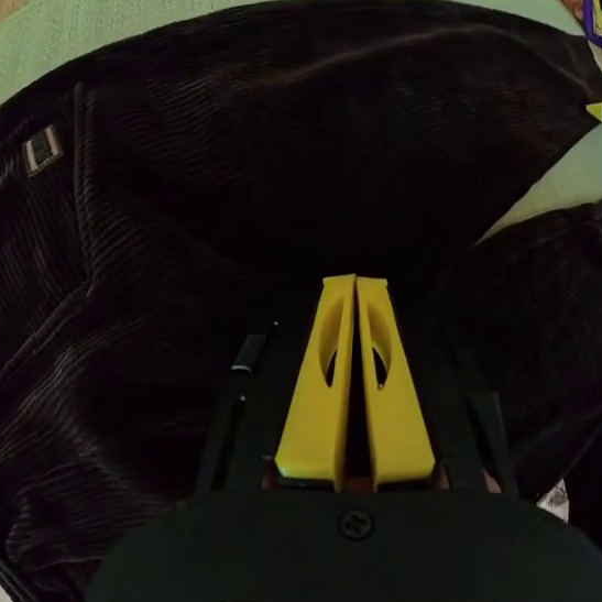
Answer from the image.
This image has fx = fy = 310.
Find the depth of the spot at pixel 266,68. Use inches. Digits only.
8.6
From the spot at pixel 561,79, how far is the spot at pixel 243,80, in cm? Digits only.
47.2
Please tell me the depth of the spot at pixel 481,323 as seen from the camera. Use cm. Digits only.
23.4
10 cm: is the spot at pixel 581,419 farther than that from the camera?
Yep
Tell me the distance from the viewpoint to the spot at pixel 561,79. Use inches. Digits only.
11.1
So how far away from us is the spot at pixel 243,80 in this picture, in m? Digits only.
0.214
